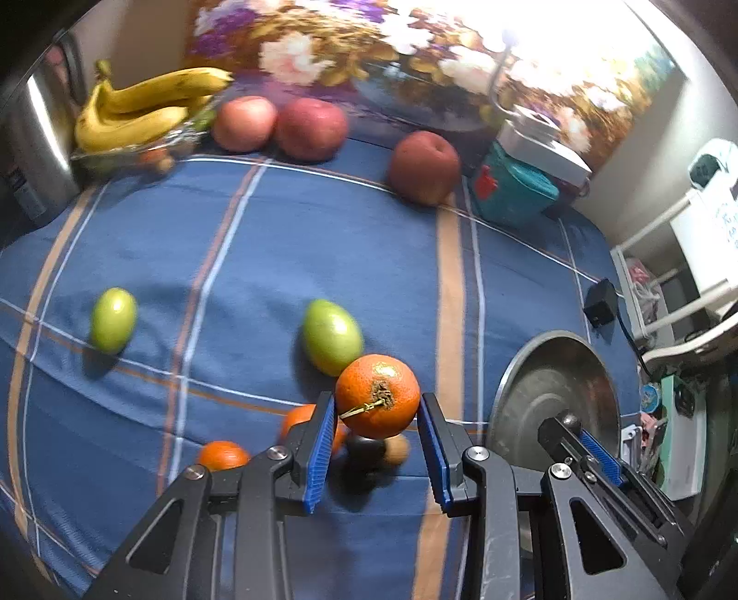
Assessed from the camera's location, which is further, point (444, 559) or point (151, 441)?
point (444, 559)

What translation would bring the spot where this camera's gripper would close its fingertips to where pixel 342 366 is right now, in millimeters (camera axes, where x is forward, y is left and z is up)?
(51, 20, 8)

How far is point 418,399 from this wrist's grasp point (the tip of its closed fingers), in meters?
0.025

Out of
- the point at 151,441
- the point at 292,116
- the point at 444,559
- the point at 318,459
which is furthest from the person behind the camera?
the point at 292,116

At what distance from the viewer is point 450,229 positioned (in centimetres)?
28.2

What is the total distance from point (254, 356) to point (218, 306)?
4.9 cm

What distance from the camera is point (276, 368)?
0.193m

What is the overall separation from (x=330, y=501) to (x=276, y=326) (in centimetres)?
13.4

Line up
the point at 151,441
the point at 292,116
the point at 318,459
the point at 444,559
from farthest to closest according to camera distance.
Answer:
the point at 292,116
the point at 444,559
the point at 151,441
the point at 318,459

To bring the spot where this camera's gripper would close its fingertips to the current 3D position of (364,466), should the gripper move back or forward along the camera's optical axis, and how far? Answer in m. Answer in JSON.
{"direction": "forward", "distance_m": 0.033}

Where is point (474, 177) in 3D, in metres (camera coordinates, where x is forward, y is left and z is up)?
(0.314, -0.130, 0.190)

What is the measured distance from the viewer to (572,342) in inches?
9.82

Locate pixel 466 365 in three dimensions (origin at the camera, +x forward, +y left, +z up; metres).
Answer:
(0.233, -0.080, -0.035)

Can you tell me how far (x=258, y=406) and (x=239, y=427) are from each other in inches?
0.83

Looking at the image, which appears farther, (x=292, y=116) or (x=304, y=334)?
(x=292, y=116)

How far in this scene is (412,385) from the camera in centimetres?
11.4

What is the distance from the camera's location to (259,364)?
190 mm

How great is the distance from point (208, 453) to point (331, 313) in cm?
12.3

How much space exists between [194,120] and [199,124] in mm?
27

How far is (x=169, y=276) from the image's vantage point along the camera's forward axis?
18.7 cm

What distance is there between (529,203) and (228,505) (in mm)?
362

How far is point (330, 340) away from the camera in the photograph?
0.178 meters

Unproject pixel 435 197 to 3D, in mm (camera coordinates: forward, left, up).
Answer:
(264, -63, 131)

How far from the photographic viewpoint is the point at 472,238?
0.287 m

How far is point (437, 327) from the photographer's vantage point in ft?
0.773

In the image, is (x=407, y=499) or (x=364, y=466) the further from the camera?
(x=407, y=499)

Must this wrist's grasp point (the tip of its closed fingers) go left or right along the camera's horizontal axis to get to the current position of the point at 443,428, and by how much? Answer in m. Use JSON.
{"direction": "right", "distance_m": 0.024}
